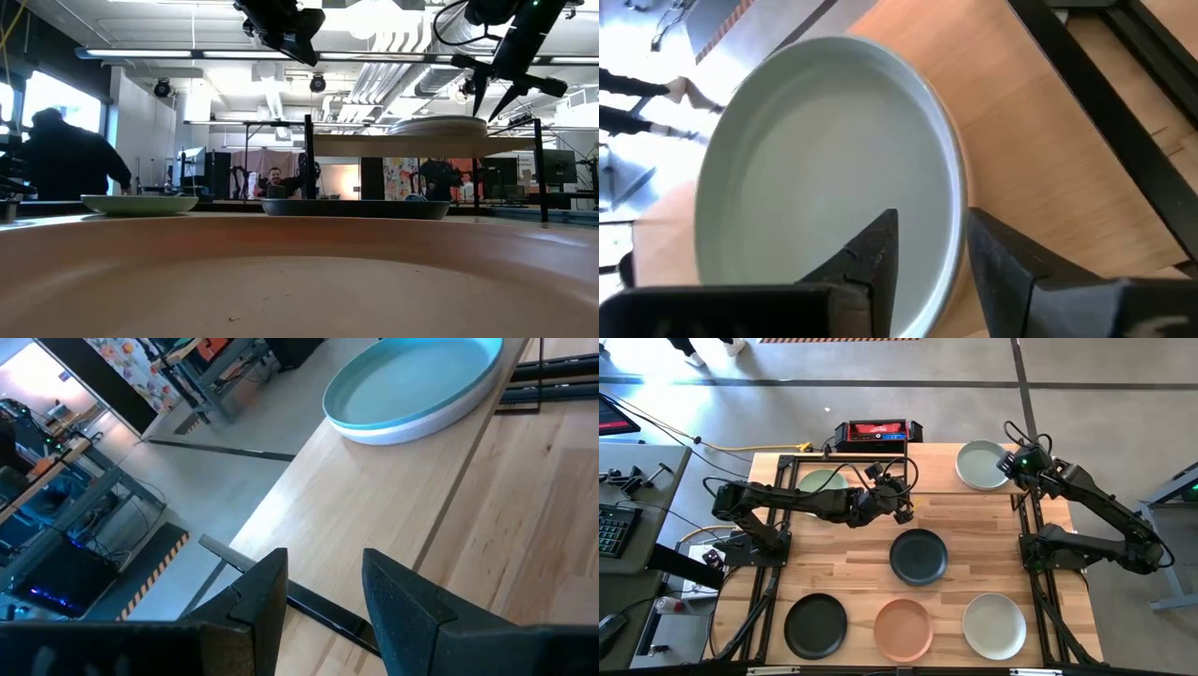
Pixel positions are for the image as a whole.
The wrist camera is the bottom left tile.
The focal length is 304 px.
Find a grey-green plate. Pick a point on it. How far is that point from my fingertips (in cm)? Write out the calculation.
Where the fingertips would meet: at (329, 562), depth ≈ 11.0 cm
Grey-green plate: at (411, 385), depth ≈ 35.2 cm
Forward = object depth - fingertip depth = 35.2 - 11.0 = 24.2 cm
Right of the fingertips ≈ 11.8 cm
Down from the fingertips ≈ -16.3 cm
Total distance = √(forward² + right² + down²) = √(24.2² + 11.8² + (-16.3)²) = 31.5 cm
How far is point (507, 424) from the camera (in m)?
0.444
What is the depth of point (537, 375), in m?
0.414
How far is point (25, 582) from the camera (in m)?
2.215
